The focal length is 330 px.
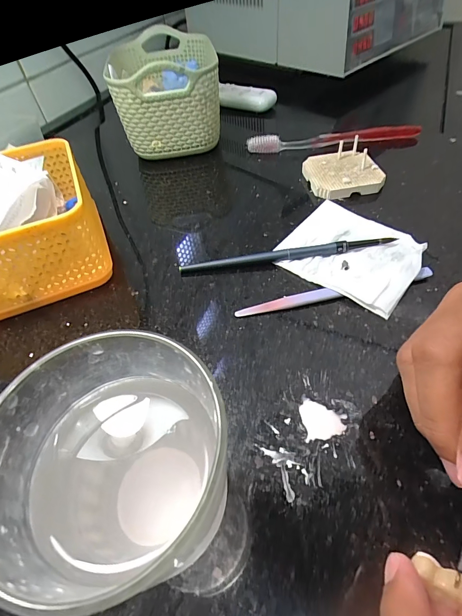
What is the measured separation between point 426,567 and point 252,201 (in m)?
0.285

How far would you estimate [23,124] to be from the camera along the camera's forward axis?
39.9 cm

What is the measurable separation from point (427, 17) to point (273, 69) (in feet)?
0.911

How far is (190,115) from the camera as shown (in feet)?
1.115

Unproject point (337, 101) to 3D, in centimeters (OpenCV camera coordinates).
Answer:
(17.3, -33.4, 53.4)

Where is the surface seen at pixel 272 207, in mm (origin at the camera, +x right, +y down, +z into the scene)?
(38, -93, 304)

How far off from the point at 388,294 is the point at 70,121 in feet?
1.850

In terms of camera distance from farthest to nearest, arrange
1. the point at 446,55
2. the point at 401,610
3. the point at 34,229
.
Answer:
the point at 446,55 > the point at 34,229 > the point at 401,610

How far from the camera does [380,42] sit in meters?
0.518

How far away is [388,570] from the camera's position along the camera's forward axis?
0.371 ft

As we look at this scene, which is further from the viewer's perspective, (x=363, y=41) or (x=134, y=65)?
(x=363, y=41)

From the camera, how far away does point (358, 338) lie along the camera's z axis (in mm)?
208

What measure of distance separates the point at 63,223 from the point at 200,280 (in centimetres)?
9.9

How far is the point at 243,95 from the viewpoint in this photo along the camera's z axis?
0.496 meters

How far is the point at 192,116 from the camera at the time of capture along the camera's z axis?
0.341 m

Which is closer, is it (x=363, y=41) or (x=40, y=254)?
(x=40, y=254)

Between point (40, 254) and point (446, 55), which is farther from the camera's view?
point (446, 55)

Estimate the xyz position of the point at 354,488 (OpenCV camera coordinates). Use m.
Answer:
(0.058, 0.085, 0.155)

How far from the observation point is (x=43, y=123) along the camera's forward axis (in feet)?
1.740

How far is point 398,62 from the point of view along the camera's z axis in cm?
59.1

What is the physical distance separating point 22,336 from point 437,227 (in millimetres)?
325

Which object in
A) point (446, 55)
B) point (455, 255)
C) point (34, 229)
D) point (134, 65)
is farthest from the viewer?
point (446, 55)

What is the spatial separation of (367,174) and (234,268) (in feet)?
0.542
